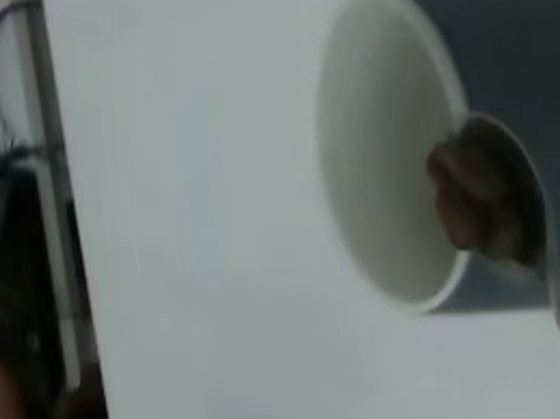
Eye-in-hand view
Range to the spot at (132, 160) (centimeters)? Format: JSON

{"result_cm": 79.0}

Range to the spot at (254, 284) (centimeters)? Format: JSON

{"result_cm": 64.7}

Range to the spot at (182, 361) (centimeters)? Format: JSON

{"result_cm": 77.3}

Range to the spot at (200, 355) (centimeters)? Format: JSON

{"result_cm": 74.3}

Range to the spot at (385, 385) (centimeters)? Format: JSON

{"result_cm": 53.4}

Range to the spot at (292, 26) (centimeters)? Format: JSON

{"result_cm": 55.3}

